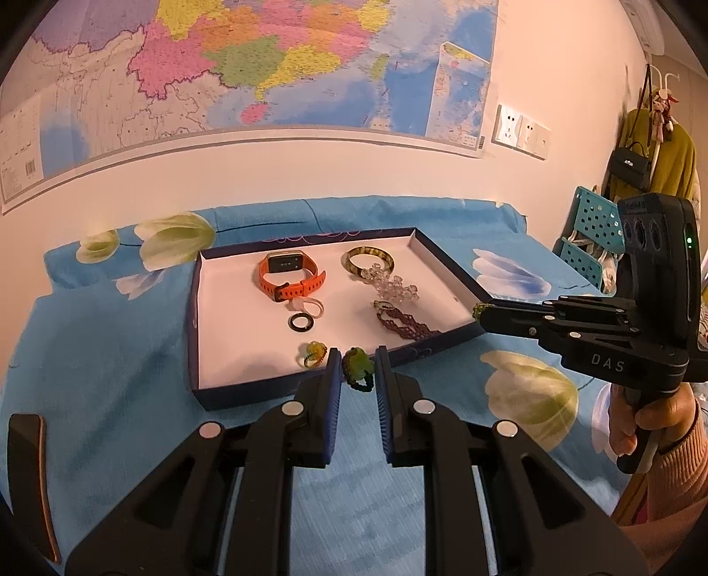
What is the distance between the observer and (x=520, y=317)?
6.04 inches

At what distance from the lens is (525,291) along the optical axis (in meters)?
0.348

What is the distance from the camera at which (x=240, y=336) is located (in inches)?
8.96

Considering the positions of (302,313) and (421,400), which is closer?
(421,400)

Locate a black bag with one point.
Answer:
[631, 166]

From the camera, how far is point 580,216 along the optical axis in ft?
2.374

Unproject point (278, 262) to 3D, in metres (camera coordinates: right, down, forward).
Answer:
(-0.088, -0.027, 0.299)

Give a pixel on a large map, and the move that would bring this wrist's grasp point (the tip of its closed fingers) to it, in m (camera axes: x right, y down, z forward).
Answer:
(248, 71), offset (-0.136, -0.306, 0.114)

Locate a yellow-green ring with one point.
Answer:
(315, 353)

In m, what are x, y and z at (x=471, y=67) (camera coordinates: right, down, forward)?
(0.207, -0.392, 0.337)

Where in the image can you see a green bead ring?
[356, 368]

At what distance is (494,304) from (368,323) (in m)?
0.127

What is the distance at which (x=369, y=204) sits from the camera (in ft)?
1.392

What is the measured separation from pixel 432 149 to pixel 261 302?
15.07 inches

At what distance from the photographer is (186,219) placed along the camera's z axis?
0.315 metres

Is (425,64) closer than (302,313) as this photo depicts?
No

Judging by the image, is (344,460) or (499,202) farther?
(499,202)

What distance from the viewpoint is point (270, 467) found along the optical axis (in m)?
0.055

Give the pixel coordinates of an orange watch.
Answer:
(290, 277)

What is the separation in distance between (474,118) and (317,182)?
326 mm

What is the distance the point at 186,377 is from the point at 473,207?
0.565m

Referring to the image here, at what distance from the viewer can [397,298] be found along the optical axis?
0.299 m

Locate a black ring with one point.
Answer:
[301,322]
